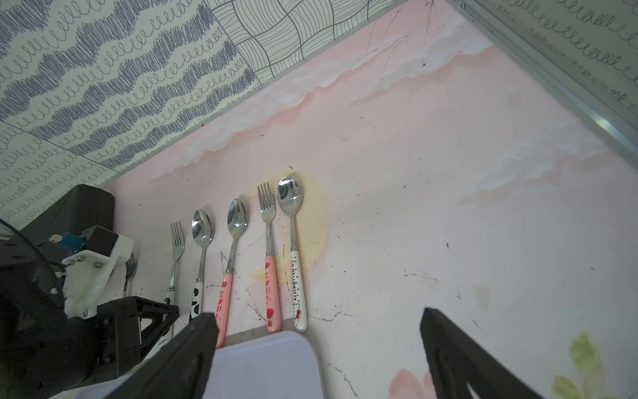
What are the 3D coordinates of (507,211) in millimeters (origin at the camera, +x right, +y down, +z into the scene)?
(189, 15, 219)

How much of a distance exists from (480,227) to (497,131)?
107mm

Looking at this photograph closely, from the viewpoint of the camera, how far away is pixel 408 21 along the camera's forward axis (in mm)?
359

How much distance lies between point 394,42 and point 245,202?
33.3 centimetres

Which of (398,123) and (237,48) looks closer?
(398,123)

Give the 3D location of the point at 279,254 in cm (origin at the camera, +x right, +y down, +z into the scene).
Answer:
(-4.8, 7.2, 29.4)

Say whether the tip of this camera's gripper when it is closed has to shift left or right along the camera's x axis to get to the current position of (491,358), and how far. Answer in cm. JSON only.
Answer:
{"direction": "right", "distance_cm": 5.2}

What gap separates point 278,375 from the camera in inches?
9.35

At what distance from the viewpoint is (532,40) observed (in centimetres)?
31.8

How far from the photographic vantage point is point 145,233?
405 millimetres

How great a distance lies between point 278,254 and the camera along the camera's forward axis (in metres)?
0.29

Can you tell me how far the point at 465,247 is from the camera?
221mm

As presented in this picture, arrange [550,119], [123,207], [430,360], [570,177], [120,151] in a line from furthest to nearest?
[120,151] → [123,207] → [550,119] → [570,177] → [430,360]

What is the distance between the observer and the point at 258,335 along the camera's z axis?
0.27 m

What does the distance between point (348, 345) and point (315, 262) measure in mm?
86

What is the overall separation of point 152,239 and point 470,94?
529mm

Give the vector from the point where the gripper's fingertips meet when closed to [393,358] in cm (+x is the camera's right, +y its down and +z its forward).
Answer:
(7.3, 9.3, 11.5)

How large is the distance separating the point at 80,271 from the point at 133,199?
25.7 cm

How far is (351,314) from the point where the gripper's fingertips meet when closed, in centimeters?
16.1

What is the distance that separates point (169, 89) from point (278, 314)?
427mm

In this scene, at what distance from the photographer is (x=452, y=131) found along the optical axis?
10.54 inches

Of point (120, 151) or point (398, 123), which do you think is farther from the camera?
point (120, 151)

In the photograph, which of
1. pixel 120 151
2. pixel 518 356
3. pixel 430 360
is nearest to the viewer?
pixel 430 360

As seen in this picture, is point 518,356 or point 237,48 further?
point 237,48

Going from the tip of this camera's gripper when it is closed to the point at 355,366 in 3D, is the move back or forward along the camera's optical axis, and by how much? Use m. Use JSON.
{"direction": "forward", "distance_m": 0.124}

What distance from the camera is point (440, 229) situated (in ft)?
0.77

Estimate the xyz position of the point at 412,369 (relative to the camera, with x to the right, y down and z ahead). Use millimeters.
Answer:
(88, 148, 203)
